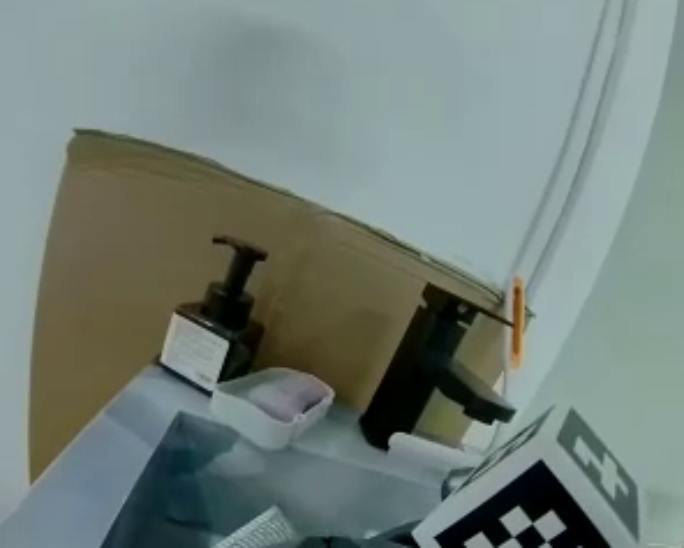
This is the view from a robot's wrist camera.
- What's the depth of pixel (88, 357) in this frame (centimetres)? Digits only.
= 36.5
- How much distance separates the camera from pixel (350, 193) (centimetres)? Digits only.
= 41.8
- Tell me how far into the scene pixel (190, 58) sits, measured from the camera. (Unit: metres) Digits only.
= 0.376
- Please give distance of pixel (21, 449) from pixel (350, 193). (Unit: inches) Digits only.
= 24.1
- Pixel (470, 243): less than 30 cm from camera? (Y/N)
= N
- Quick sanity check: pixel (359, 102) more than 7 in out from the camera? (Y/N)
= Y
